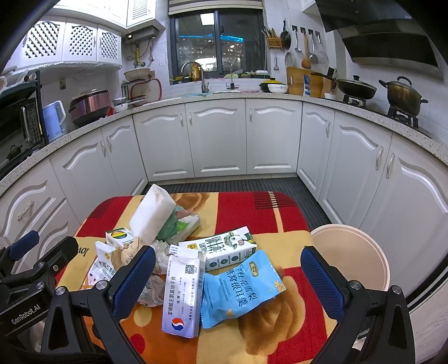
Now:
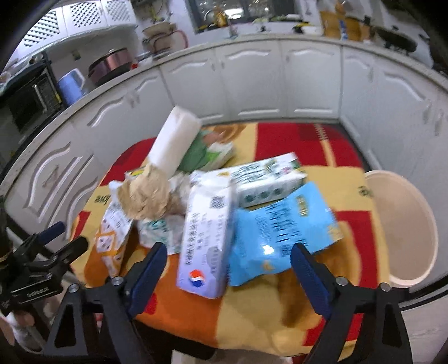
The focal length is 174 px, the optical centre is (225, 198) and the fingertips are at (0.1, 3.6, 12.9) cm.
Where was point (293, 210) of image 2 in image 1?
[247, 273]
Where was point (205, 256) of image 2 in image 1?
[183, 307]
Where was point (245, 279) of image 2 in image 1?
[213, 323]
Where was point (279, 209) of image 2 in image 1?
[236, 273]
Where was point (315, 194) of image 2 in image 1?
[264, 259]
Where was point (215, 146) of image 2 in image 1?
[184, 218]
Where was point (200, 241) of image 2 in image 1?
[179, 297]
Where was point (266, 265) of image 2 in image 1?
[229, 313]
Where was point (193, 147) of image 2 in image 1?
[168, 222]
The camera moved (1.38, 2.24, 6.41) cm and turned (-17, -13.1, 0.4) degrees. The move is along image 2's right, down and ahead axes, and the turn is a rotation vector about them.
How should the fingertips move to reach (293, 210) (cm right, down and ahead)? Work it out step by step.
In image 1: (247, 273)
Lens distortion: small
Without the rotation = (247, 273) rotated by (17, 13.1, -0.4) degrees = (286, 219)
Disparity in y = 219 − 210 = 9 px, too small to triangulate
Depth ≈ 15.7 cm
Right of the camera ≈ 6.6 cm
Down from the camera ≈ 1.1 cm
From the fingertips = (right, down, depth) − fingertips = (6.6, 1.1, 15.7) − (0.1, 3.6, 12.9) = (6.5, -2.5, 2.8) cm
Would the fingertips close on that exact spot? no
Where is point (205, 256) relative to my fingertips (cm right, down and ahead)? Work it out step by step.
In image 1: (183, 307)
Lens distortion: too large to triangulate
Depth ≈ 15.8 cm
Right of the camera ≈ -1.9 cm
Down from the camera ≈ 5.4 cm
From the fingertips = (right, down, depth) − fingertips = (-1.9, 5.4, 15.8) − (0.1, 3.6, 12.9) = (-2.0, 1.8, 2.9) cm
Would the fingertips close on that exact spot? no
